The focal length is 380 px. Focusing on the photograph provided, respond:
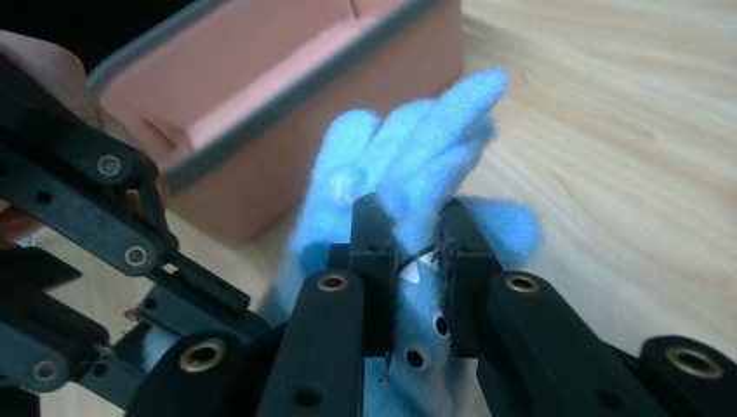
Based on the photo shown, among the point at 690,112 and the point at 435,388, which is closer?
the point at 435,388

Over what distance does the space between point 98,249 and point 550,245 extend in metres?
0.20

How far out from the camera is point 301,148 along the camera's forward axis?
0.24m

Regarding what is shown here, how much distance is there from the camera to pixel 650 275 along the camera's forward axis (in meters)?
0.18

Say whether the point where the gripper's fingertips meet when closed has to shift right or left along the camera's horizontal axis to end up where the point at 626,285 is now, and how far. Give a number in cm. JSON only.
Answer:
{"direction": "right", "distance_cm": 11.9}

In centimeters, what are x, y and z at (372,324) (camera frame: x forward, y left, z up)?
(7.4, -0.1, -2.3)

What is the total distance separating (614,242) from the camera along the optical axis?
198 millimetres

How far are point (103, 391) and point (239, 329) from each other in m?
0.03

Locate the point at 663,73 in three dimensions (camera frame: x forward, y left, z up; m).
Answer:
(0.248, -0.197, 0.090)

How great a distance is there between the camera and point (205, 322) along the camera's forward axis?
95mm

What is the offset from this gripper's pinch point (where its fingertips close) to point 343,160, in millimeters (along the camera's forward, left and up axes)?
(-11, 15, 21)

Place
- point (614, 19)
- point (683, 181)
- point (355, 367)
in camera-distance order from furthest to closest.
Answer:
1. point (614, 19)
2. point (683, 181)
3. point (355, 367)

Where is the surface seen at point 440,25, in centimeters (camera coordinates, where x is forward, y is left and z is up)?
(25.5, -5.0, 12.5)

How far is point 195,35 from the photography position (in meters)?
0.34

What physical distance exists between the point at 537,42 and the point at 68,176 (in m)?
0.32

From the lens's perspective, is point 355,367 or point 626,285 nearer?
point 355,367

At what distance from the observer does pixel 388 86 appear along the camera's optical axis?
25.9 centimetres

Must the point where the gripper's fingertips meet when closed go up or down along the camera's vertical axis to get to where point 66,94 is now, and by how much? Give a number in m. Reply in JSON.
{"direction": "up", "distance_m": 0.036}

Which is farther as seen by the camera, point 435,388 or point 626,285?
point 626,285

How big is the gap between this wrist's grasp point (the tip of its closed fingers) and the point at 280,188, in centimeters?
16.1

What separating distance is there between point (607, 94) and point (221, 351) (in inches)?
11.30

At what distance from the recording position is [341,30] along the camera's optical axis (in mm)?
395

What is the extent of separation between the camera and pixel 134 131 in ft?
1.07

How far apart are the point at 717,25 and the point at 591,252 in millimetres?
200

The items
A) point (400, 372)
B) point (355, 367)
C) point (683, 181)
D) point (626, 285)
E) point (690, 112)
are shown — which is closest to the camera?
point (355, 367)

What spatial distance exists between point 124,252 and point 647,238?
0.23 meters

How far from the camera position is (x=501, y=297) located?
0.212 ft
